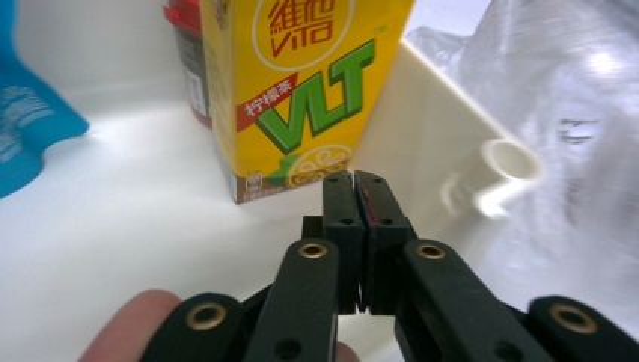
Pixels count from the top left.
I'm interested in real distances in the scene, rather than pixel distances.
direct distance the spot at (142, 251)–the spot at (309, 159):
0.09 m
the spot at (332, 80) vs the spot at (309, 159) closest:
The spot at (332, 80)
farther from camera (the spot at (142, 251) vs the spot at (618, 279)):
The spot at (618, 279)
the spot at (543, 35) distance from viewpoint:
0.17 m
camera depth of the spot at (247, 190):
0.16 m
